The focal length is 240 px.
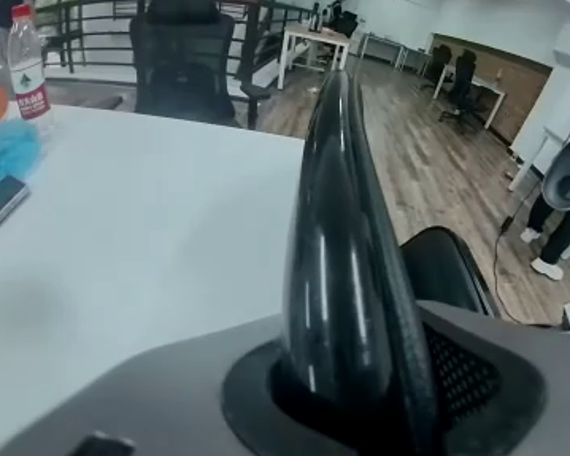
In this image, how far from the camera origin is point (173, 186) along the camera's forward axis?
0.371 m

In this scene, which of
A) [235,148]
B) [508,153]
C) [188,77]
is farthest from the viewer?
[508,153]

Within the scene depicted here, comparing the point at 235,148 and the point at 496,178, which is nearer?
the point at 235,148

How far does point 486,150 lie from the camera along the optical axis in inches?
92.38

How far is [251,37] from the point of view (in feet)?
6.910

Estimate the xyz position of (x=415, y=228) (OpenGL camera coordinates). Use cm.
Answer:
(82.7, -2.2, -140.5)

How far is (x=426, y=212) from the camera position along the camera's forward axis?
1511mm

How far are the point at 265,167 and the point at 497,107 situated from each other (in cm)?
443.8

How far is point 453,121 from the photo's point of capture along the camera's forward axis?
2.914 m

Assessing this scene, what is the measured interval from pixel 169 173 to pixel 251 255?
20.5cm

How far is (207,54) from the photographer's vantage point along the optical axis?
1.118m

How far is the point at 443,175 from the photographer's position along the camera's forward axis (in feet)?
6.090

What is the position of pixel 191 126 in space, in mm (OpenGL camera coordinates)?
(-204, 200, -491)

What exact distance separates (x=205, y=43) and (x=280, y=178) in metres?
1.189

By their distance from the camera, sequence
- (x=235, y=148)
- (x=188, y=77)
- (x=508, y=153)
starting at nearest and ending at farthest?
(x=235, y=148)
(x=188, y=77)
(x=508, y=153)

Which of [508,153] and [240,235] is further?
[508,153]

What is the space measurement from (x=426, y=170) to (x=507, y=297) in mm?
1318

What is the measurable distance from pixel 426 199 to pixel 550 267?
112.1 cm

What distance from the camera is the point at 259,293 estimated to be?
0.268 meters

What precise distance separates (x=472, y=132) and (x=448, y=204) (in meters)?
2.260

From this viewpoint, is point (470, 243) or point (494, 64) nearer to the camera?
point (470, 243)

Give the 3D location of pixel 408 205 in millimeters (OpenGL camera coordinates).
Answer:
(871, 142, -1554)

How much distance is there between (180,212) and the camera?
33.9 cm
